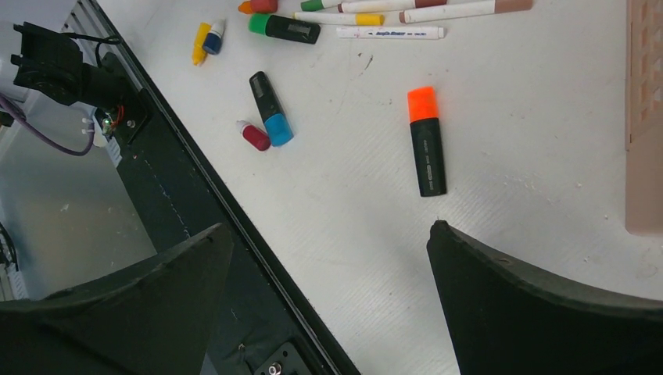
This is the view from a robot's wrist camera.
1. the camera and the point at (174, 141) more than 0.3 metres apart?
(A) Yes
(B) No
A
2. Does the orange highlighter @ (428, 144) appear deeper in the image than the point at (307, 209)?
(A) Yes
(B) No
B
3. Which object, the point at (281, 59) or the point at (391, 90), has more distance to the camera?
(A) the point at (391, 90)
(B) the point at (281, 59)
B
